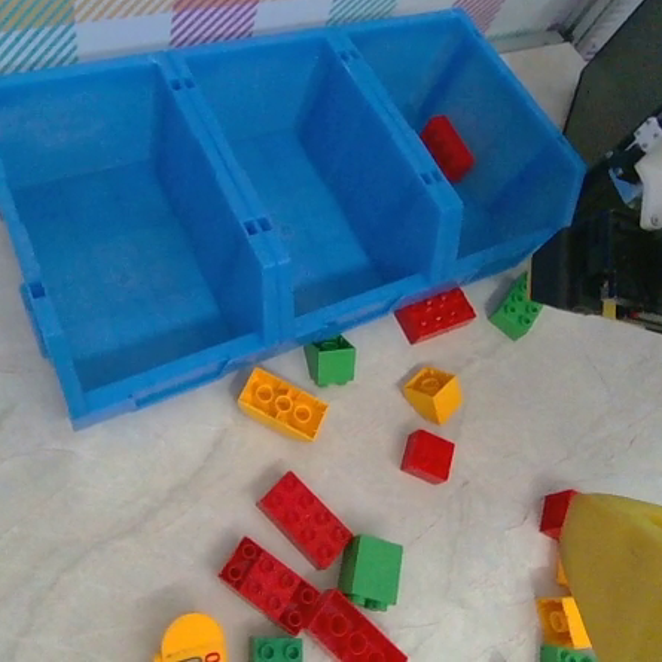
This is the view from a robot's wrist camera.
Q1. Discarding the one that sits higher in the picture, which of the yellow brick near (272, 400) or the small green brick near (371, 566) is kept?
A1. The small green brick

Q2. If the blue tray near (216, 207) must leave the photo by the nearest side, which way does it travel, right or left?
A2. Left

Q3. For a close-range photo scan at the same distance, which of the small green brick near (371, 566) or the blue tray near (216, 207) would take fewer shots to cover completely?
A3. The small green brick

